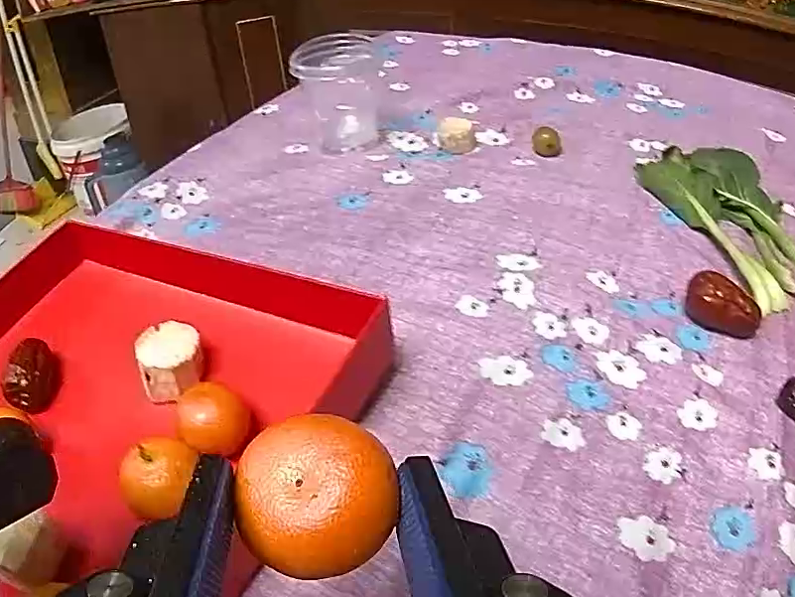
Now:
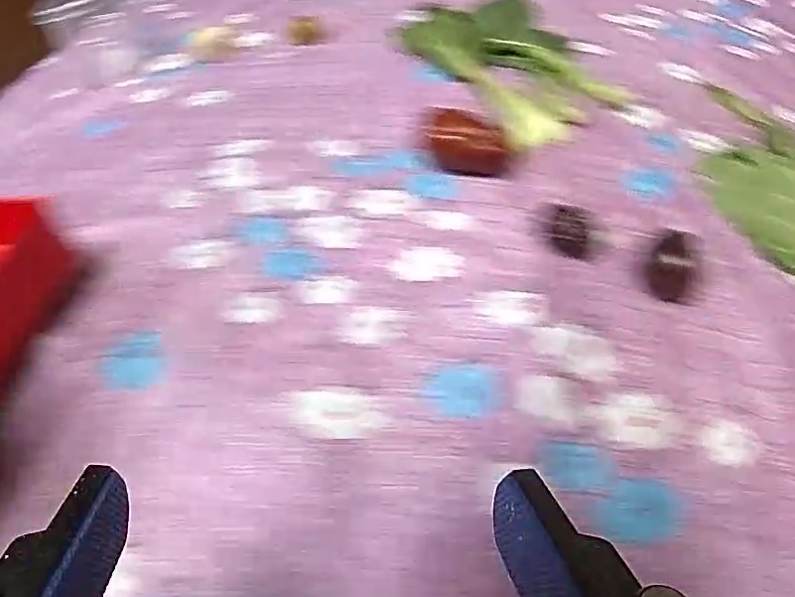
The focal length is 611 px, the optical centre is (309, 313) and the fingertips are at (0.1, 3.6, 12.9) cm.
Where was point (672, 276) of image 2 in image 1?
out of view
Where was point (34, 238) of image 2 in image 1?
[374, 336]
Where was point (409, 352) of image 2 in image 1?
[693, 492]
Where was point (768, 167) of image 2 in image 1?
out of view
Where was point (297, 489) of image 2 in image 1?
out of view
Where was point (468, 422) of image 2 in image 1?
[740, 555]
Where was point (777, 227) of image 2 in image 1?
out of view
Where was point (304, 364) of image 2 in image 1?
[615, 493]
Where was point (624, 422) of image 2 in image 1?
out of view
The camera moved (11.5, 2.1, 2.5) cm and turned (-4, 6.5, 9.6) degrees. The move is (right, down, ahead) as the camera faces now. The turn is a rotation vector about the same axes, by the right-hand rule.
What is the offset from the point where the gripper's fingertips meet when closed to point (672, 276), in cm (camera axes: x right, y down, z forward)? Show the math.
Same point in image 1: out of view, so can't triangulate
Depth by eye: about 19.9 cm
Right of the camera: about 13.6 cm
Down from the camera: about -1.4 cm
From the fingertips = (right, down, depth) - fingertips = (13.6, -1.4, 19.9) - (0.1, 3.6, 12.9) = (13.5, -5.0, 7.0) cm
Would the fingertips close on that exact spot? no
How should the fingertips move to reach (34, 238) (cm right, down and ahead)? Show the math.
Same point in image 1: (374, 336)
Lens distortion: too large to triangulate
Depth by eye: about 23.6 cm
Right of the camera: about -11.5 cm
Down from the camera: about -3.1 cm
From the fingertips = (right, down, depth) - fingertips = (-11.5, -3.1, 23.6) - (0.1, 3.6, 12.9) = (-11.6, -6.7, 10.7) cm
Would the fingertips close on that exact spot? no
